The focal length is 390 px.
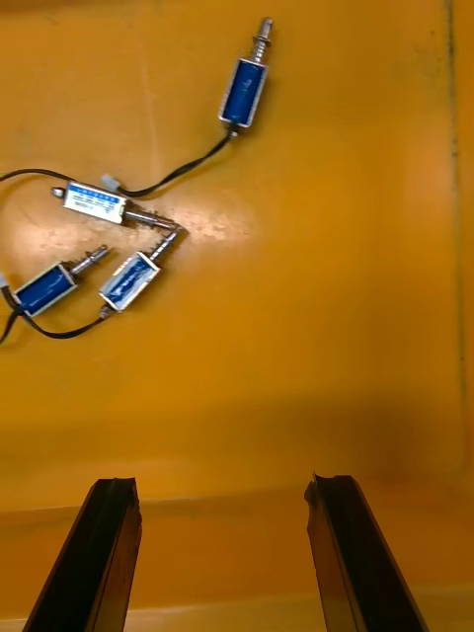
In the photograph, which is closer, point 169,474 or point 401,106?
point 401,106

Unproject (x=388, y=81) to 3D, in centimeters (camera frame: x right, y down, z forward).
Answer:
(8.0, -11.2, 19.1)

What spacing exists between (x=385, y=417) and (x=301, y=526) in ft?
0.237

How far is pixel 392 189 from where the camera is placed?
197 mm

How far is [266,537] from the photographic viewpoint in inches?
7.39

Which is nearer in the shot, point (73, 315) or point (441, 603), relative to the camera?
point (441, 603)

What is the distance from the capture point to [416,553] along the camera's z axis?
169mm

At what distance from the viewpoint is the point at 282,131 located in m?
0.195

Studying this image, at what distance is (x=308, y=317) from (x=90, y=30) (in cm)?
18.3

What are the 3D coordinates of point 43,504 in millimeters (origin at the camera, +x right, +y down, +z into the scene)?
(-106, 114, 222)

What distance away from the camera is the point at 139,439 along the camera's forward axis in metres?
0.216

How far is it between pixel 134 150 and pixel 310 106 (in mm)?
92

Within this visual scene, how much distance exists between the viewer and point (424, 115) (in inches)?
7.57

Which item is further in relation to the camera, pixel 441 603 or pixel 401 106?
pixel 401 106

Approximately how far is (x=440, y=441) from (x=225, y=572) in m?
0.132

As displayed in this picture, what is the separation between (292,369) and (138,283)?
0.093m

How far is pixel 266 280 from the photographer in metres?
0.204

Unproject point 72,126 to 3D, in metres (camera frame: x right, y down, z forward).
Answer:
(-0.080, -0.092, 0.197)

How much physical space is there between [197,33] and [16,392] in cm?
21.2

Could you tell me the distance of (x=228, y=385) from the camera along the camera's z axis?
0.211 metres

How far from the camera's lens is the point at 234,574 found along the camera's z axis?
0.169 m
